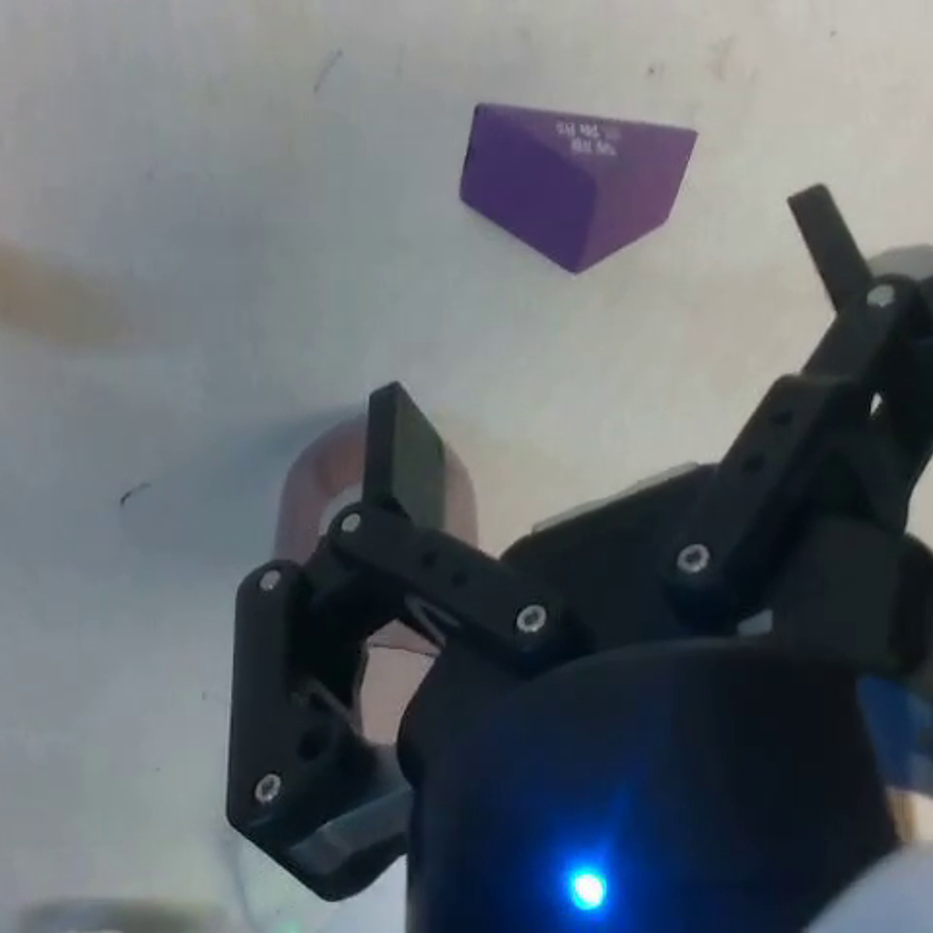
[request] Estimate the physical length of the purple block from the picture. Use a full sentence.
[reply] The maximum extent of the purple block is roughly 56mm.
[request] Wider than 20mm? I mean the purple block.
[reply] Yes.
